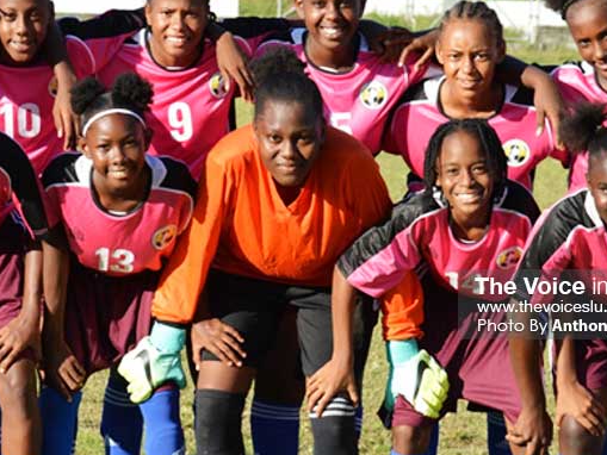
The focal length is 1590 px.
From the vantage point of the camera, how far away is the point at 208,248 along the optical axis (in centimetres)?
509

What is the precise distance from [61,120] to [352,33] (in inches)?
42.8

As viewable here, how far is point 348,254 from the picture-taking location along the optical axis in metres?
5.04

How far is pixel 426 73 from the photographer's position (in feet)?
18.6

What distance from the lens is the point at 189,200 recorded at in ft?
17.0

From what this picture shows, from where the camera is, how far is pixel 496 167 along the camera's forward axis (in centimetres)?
498

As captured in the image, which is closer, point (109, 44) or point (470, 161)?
point (470, 161)

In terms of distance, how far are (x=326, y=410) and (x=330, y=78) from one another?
1260mm

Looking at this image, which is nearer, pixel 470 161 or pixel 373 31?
pixel 470 161

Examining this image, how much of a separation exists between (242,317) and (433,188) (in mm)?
754

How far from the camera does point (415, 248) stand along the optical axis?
5.06 metres

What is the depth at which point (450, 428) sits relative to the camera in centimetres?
750

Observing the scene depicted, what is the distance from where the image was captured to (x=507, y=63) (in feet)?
18.1

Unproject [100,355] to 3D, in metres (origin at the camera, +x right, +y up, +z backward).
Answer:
(-0.69, -0.44, -5.38)

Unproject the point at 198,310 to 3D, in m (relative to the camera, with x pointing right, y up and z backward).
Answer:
(-0.35, -0.27, -5.22)

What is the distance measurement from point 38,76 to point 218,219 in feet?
3.24

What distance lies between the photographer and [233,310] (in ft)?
17.1

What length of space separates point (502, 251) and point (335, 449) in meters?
0.83

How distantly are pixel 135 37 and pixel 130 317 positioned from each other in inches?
42.9

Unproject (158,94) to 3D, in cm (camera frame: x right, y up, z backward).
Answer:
(-52, 47, -563)
